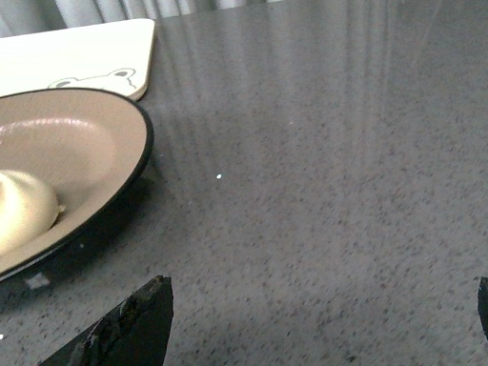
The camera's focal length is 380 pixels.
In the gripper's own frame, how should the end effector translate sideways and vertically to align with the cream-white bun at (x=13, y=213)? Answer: Move the gripper 15.5 cm left and 3.7 cm down.
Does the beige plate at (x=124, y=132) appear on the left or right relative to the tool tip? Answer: I'm going with left.
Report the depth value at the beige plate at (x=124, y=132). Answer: The depth is 27.4 cm.
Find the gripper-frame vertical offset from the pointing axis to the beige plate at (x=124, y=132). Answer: The up/down move of the end effector in its own frame that lines it up with the beige plate at (x=124, y=132) is 2.3 cm down.
